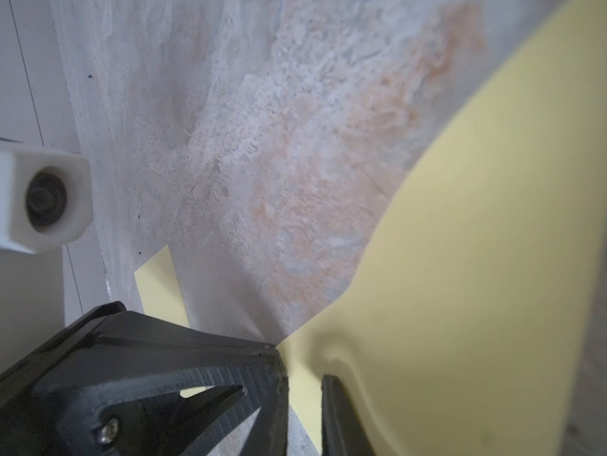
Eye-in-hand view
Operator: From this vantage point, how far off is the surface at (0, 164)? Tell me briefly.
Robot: The distance from the camera to the surface at (0, 164) is 85 mm.
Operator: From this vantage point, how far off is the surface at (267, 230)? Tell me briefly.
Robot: The distance from the camera to the surface at (267, 230) is 112 mm.
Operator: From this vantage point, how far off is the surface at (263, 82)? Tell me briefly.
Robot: The distance from the camera to the surface at (263, 82) is 100 mm.
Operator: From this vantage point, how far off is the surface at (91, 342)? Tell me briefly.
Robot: The distance from the camera to the surface at (91, 342) is 110 mm.
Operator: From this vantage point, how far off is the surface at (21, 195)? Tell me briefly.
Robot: The distance from the camera to the surface at (21, 195) is 91 mm.
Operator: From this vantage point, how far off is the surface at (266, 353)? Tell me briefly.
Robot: The distance from the camera to the surface at (266, 353) is 113 mm.
